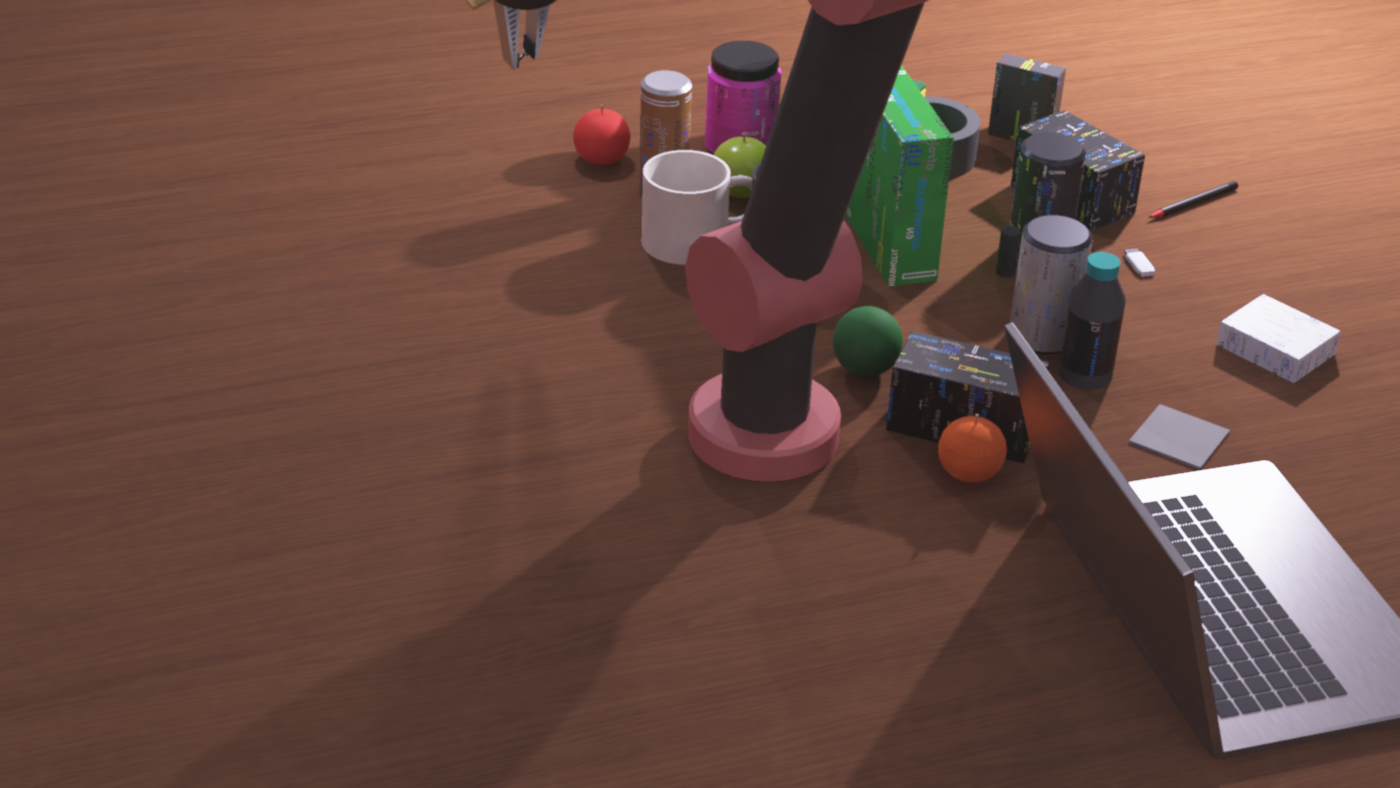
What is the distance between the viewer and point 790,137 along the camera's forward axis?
1.748 meters

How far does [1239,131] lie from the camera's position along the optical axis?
8.283 feet

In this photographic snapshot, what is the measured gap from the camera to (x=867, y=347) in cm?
205.2

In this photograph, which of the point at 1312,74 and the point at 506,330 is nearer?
the point at 506,330

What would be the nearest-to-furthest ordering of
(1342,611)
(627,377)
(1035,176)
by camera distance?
(1342,611), (627,377), (1035,176)

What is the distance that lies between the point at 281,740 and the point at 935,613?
54.0cm

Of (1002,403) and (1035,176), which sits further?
(1035,176)

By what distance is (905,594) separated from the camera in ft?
6.026

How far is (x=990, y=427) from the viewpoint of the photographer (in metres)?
1.944

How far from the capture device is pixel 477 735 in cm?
168.4

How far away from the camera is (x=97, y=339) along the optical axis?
2.101 m

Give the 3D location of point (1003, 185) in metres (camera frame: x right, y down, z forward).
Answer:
(0.332, -0.228, 2.404)

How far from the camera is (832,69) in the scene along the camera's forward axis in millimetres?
1682

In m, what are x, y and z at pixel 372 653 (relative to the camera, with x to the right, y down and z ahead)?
(-0.262, 0.207, 1.755)

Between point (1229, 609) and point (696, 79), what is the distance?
3.416ft

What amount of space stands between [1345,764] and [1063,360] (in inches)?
21.02

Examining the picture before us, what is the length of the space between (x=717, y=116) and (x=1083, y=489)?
795 mm
